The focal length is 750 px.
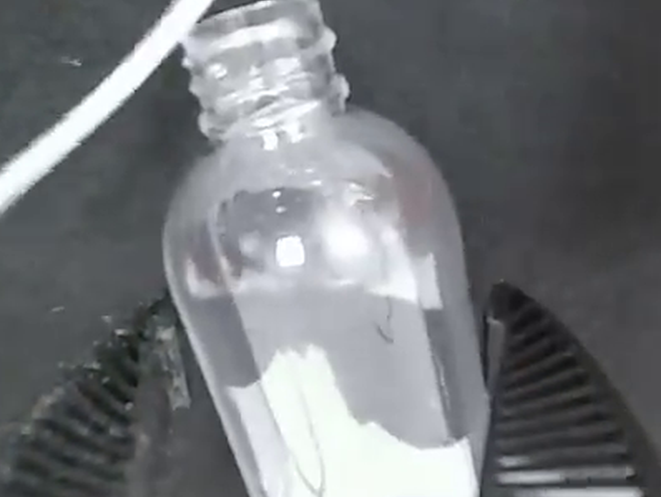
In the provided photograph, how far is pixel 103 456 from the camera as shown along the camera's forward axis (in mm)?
95

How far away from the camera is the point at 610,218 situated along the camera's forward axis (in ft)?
0.434

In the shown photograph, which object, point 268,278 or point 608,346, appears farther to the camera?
point 608,346

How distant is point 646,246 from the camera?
13.5 cm

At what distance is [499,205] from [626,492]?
0.053 meters

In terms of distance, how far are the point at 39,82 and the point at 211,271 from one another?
3.9 cm

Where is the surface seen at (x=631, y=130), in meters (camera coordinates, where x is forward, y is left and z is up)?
(0.125, -0.049, 0.019)

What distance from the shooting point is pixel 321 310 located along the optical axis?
0.358 feet

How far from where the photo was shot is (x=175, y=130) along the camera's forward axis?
0.117 metres

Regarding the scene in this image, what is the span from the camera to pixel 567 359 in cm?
10.9

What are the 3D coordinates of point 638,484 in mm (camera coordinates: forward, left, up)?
(89, -35, -27)

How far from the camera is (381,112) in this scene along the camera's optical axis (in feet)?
0.391

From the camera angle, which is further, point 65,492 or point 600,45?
point 600,45

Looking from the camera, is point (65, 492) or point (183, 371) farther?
point (183, 371)

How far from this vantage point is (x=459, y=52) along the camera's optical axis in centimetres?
11.6

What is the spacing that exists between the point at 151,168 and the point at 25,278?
0.030 metres

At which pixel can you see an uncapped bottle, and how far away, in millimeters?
(319, 324), 110 millimeters
